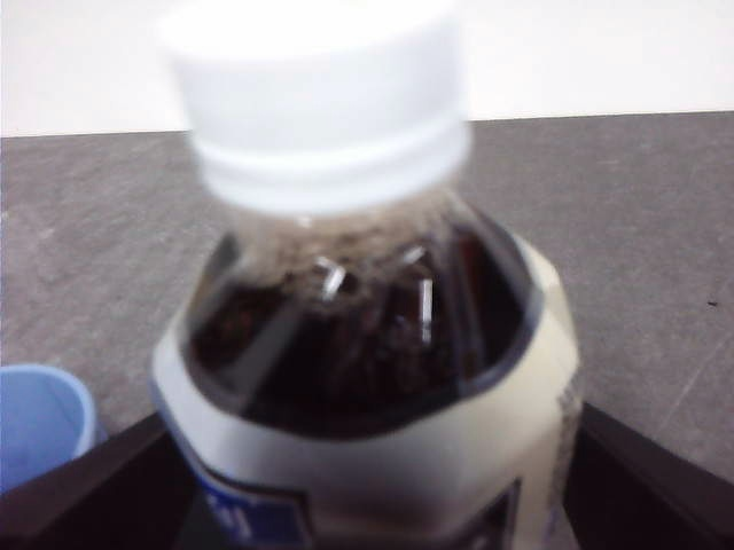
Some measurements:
fingertip distance (the bottle)	2.3 inches.
